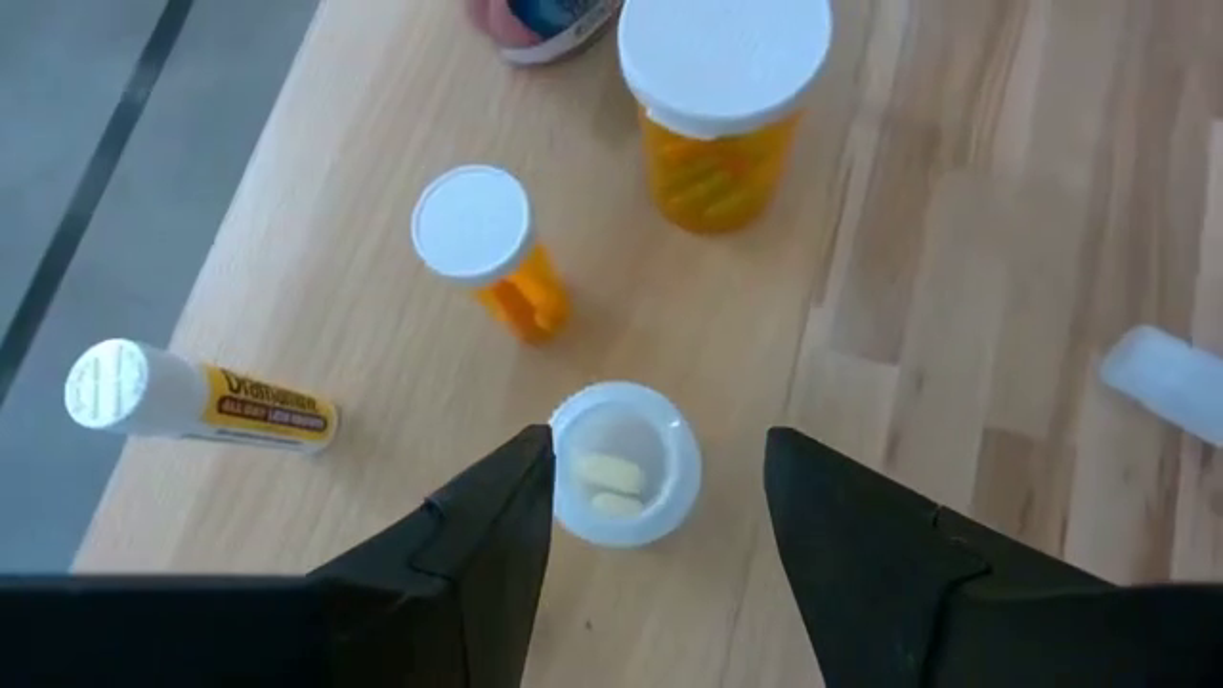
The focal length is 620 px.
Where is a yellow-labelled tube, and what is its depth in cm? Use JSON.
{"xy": [192, 400], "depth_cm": 13.6}
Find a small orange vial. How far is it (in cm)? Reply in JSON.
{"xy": [486, 241], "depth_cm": 13.2}
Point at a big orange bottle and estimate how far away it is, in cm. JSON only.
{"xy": [717, 96], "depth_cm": 12.9}
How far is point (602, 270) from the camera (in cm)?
19.1
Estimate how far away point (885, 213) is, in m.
0.338
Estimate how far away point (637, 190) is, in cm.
19.6
